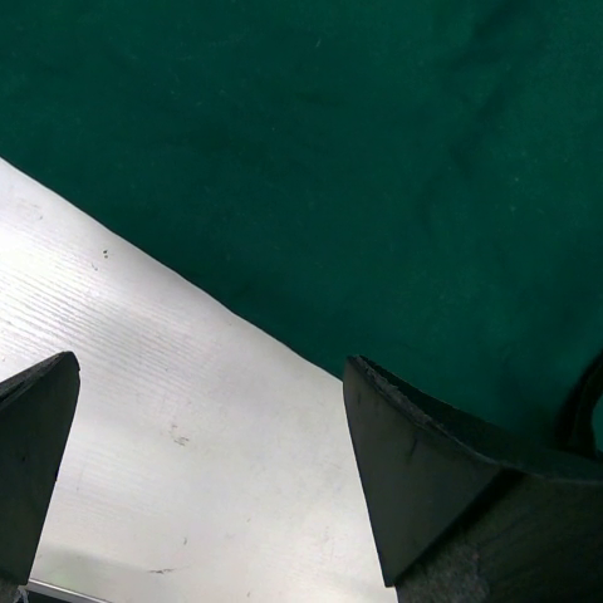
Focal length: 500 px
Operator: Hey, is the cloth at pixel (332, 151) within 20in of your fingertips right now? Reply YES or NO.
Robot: YES
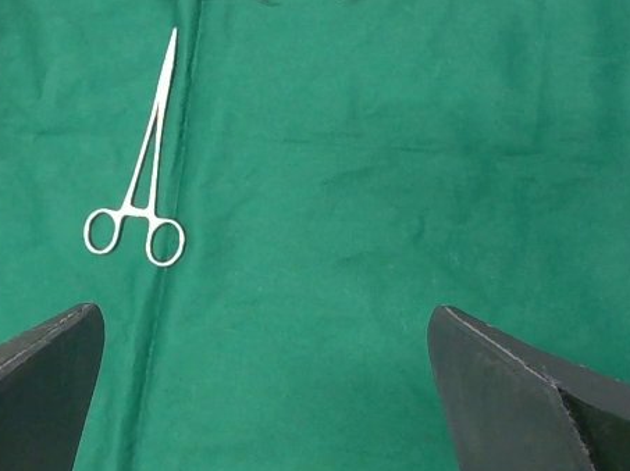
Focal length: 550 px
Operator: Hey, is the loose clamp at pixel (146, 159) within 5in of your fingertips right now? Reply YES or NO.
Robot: NO
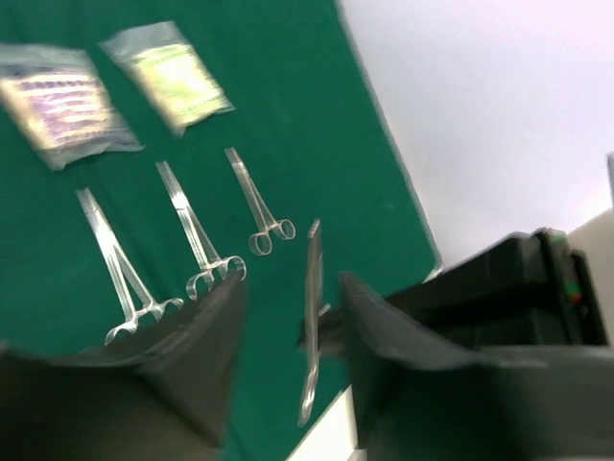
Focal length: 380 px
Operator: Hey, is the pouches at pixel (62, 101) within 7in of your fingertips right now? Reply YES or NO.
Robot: NO
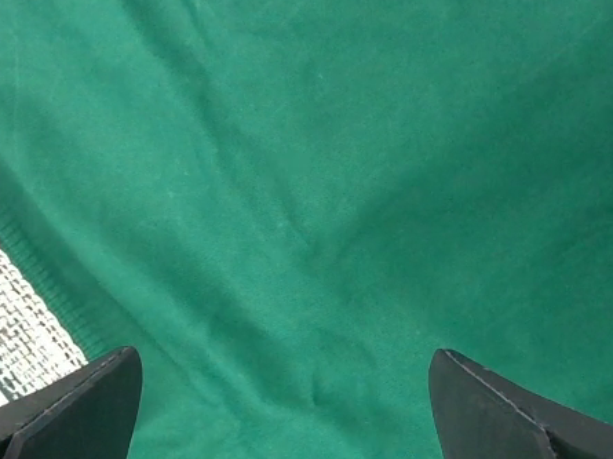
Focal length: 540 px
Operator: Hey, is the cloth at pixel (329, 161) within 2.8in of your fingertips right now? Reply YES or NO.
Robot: NO
